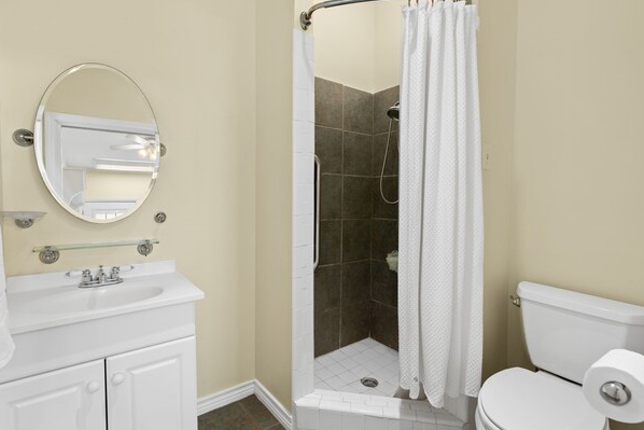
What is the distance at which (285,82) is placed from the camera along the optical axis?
1.75 meters

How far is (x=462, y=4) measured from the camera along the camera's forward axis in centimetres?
141

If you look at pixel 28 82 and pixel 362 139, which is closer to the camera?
pixel 28 82

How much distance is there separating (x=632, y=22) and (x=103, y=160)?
248 cm

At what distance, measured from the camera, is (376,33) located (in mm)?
2627

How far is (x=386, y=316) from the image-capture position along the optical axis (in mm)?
2596

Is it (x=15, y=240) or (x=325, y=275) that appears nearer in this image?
(x=15, y=240)

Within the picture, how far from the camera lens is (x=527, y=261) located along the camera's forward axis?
70.0 inches

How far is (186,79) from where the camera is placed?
1.77 m

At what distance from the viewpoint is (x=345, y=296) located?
258 centimetres

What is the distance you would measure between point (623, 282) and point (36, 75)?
275 centimetres

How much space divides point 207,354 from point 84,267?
0.83 metres

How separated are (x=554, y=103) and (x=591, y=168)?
1.21ft

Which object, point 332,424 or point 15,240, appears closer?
point 15,240

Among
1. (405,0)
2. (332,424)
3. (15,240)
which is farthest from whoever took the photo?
(405,0)

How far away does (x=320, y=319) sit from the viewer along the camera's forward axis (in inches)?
96.7

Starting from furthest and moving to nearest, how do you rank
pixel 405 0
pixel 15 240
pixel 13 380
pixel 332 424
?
pixel 405 0 → pixel 332 424 → pixel 15 240 → pixel 13 380

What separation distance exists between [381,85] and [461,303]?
1833mm

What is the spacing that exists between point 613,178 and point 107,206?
2375 mm

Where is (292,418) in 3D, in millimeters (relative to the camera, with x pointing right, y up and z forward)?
(-159, -1087, 1731)

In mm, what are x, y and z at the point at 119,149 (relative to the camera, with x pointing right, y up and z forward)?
(-1027, 332, 1600)

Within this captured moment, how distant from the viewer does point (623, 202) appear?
1459mm

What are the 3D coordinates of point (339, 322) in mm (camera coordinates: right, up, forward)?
(138, -851, 2561)
